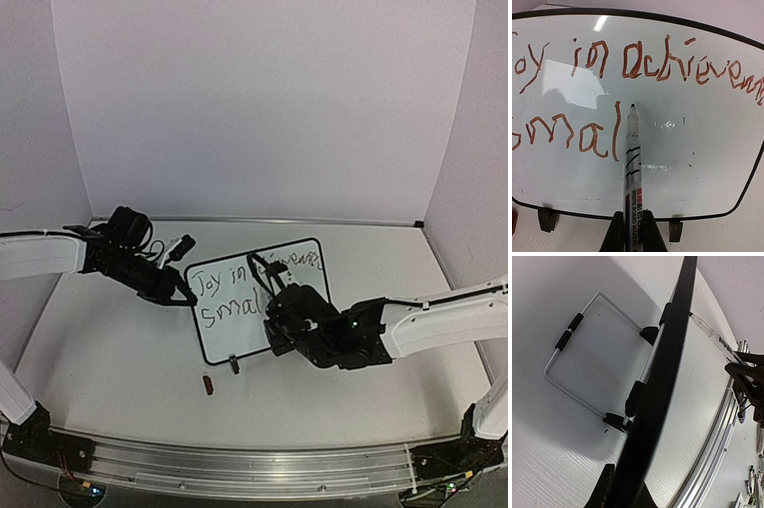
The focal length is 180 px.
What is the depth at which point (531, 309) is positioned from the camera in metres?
0.183

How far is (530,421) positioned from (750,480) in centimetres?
81.4

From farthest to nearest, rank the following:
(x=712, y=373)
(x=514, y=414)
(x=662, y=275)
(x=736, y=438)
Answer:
(x=736, y=438)
(x=712, y=373)
(x=662, y=275)
(x=514, y=414)

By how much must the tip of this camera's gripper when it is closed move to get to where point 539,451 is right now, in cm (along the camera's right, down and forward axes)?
(-10.3, 2.9, 7.7)

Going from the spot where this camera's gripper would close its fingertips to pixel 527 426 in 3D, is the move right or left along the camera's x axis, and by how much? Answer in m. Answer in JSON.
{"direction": "left", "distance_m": 0.113}

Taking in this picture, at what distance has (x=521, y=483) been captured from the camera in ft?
0.489

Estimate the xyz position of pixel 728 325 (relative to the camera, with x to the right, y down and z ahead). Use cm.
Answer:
(35.6, -21.7, 61.3)

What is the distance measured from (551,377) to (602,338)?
0.093 meters

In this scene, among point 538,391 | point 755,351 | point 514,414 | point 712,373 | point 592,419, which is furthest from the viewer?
point 755,351

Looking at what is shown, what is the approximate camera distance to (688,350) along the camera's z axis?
385 mm

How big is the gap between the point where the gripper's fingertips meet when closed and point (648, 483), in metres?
0.208

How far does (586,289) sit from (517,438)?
8.89 inches

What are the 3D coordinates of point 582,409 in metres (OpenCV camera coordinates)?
(-0.069, 0.034, 0.213)

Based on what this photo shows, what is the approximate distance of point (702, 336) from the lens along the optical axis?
441 mm

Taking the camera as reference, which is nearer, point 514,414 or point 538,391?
point 514,414

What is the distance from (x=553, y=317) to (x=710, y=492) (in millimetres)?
502

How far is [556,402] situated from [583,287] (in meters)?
0.174

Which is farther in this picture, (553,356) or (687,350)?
(687,350)

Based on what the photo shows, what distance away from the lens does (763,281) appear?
1.491ft

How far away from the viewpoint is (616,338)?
26.2cm

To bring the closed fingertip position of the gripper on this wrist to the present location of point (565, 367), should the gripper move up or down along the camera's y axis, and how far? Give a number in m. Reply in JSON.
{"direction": "up", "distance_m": 0.068}

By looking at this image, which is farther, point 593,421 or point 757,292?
point 757,292

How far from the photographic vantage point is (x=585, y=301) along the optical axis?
235 millimetres

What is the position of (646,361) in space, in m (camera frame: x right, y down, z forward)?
(0.014, -0.033, 0.294)

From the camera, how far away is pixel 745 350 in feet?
2.103

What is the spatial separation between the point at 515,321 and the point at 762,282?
0.714 meters

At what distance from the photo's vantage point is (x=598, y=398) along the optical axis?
230mm
